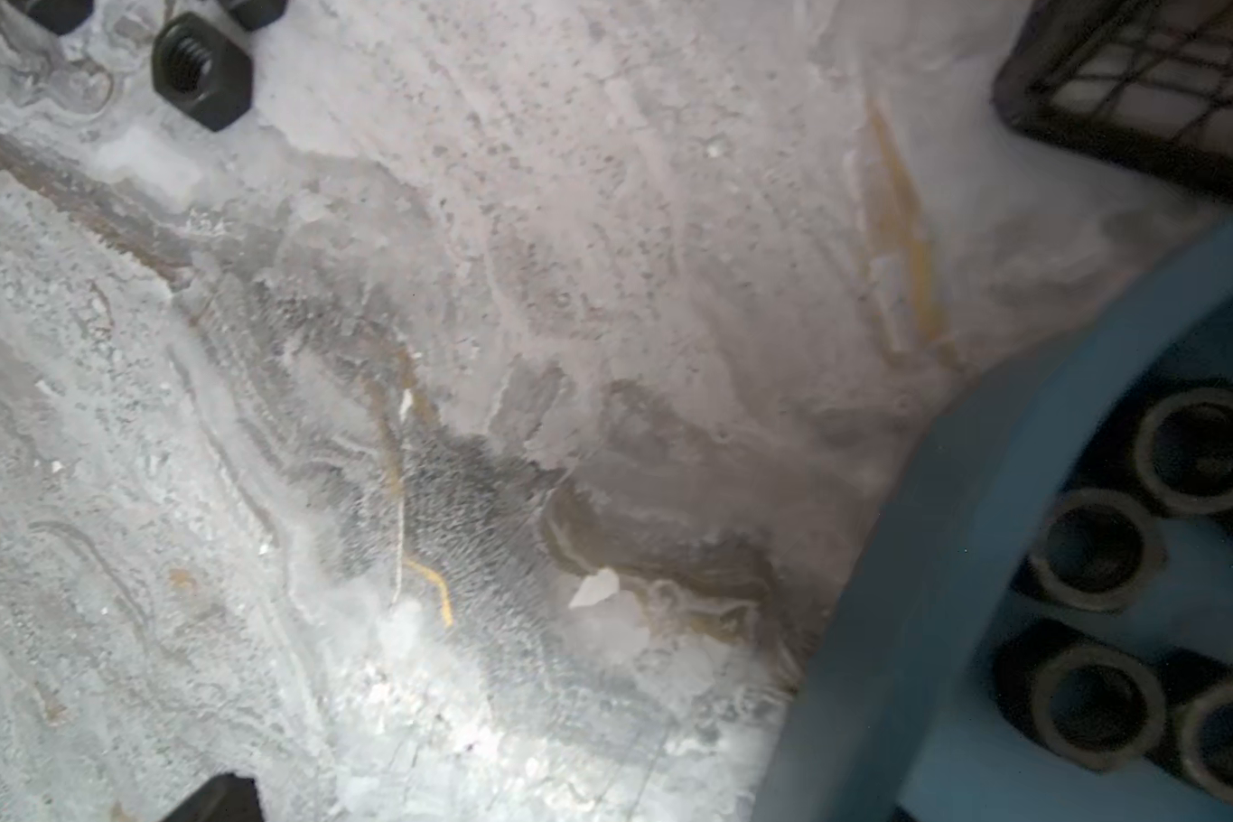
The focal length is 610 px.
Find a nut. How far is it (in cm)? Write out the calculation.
Pixel: (199, 58)
Edge pixels: (176, 106), (228, 39)
Apparent size = √((228 − 176)² + (106 − 39)²) = 85 px
Actual size ≈ 2.0 cm
Distance = focal length × actual size / apparent size = 610 × 2.0 / 85 = 14.4 cm
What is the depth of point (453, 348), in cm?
14.8
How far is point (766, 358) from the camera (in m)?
0.132
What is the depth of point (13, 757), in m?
0.184
